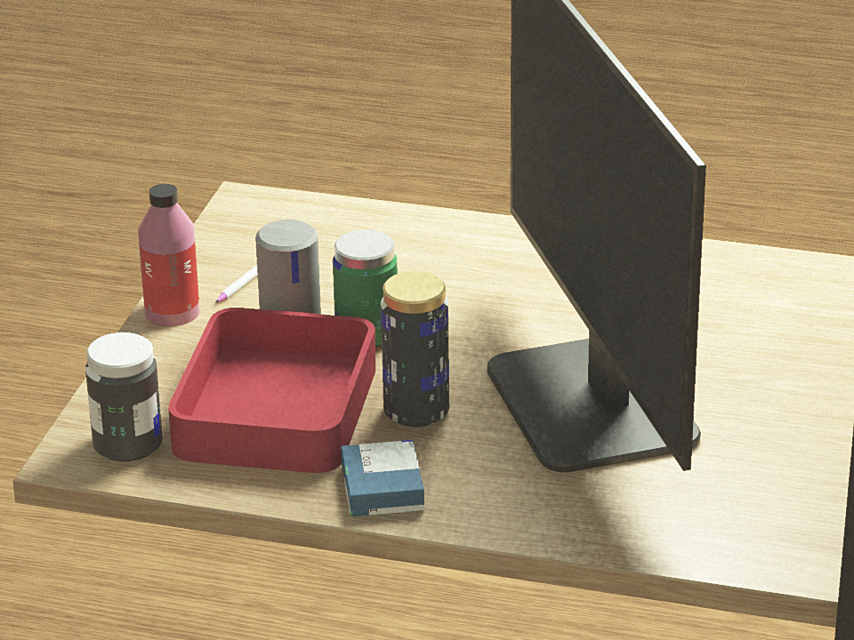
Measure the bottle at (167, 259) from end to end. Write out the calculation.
Physical span ≈ 15.9 cm
Endpoints: (162, 184), (173, 325)
Apparent span = √((173 - 162)² + (325 - 184)²) = 141 px
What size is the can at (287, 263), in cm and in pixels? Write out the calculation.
Physical span ≈ 9.7 cm
Endpoints: (286, 219), (289, 310)
Apparent span = √((289 - 286)² + (310 - 219)²) = 91 px
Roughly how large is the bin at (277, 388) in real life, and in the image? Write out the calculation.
Physical span ≈ 19.1 cm
Endpoints: (179, 380), (365, 397)
Apparent span = √((365 - 179)² + (397 - 380)²) = 187 px
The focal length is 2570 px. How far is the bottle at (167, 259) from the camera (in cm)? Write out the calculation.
Depth = focal length × physical span / apparent span = 2570 × 15.9 / 141 = 289.8 cm
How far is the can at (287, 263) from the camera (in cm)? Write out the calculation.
Depth = focal length × physical span / apparent span = 2570 × 9.7 / 91 = 273.9 cm
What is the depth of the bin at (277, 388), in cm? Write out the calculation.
Depth = focal length × physical span / apparent span = 2570 × 19.1 / 187 = 262.5 cm
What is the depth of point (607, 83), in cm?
242.3
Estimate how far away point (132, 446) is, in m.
2.560
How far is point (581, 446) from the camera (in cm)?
256.9
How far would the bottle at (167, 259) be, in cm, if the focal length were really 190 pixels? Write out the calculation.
Depth = focal length × physical span / apparent span = 190 × 15.9 / 141 = 21.4 cm
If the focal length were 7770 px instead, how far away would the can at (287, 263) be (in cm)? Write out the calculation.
Depth = focal length × physical span / apparent span = 7770 × 9.7 / 91 = 828.2 cm
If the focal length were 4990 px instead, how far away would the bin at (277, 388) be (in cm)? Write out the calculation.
Depth = focal length × physical span / apparent span = 4990 × 19.1 / 187 = 509.7 cm
